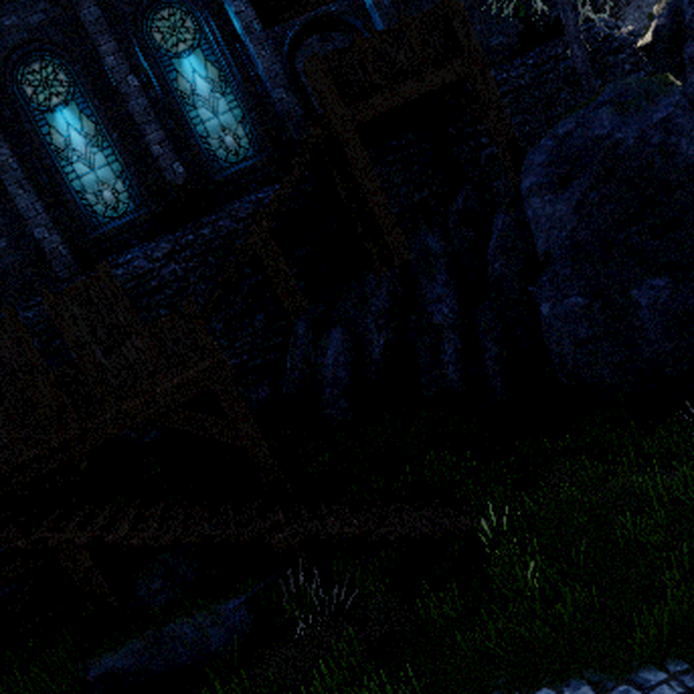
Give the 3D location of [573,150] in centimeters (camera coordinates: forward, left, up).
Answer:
(1250, -427, 360)

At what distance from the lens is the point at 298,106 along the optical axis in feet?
50.5

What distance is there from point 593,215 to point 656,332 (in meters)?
2.66

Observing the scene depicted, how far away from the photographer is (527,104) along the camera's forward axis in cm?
1647

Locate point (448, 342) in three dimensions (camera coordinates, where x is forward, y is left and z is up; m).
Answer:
(14.53, -2.29, 0.02)

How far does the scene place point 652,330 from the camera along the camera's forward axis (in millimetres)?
12861

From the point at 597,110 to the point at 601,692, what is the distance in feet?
33.2

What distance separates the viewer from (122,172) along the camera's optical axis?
1512 centimetres

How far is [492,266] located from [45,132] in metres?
10.1

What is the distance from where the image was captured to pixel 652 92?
1207 cm

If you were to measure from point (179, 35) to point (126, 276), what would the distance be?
5.54m

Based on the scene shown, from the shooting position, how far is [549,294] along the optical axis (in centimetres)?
1363

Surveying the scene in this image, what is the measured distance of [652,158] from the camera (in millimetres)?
12040

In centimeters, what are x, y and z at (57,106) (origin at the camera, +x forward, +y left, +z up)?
(1487, 621, 508)

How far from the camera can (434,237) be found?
15072mm

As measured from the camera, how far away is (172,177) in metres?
14.8
